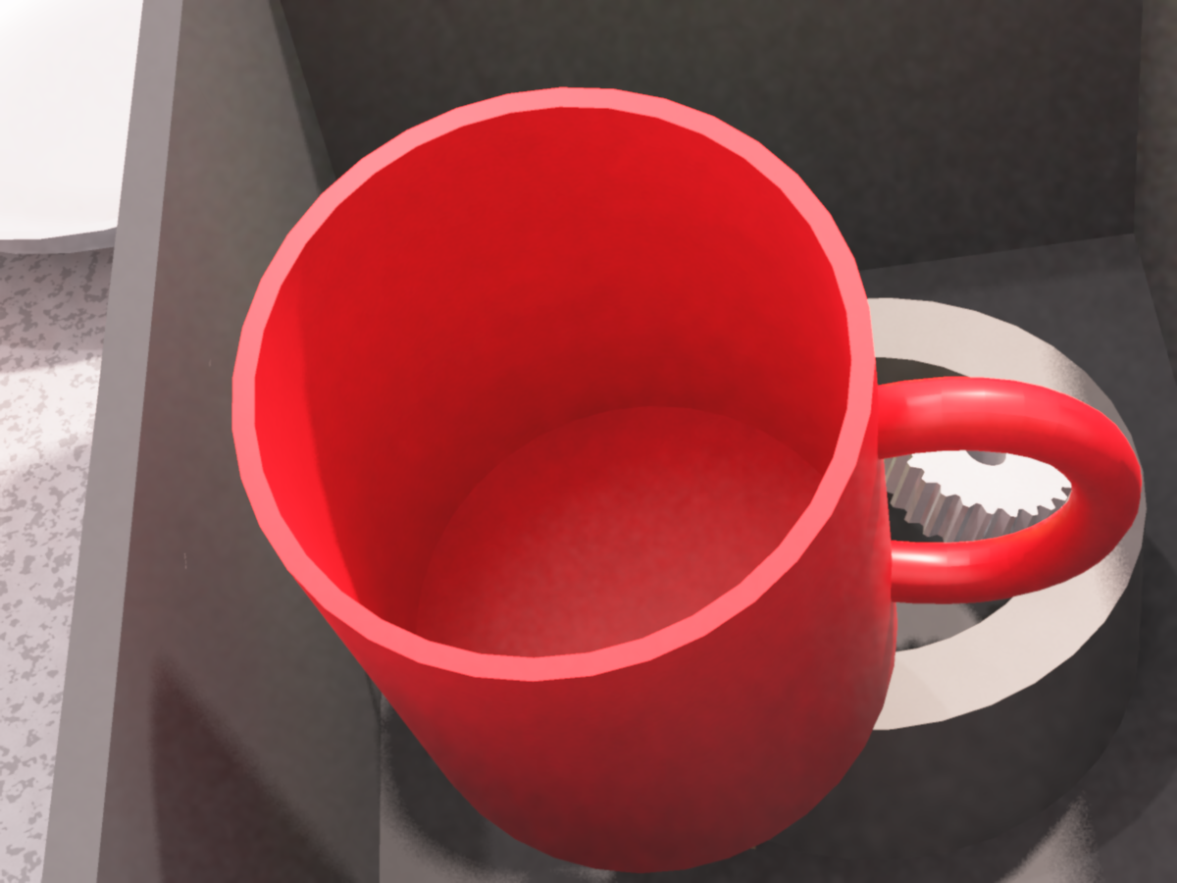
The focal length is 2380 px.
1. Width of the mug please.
It's about 87 millimeters across.
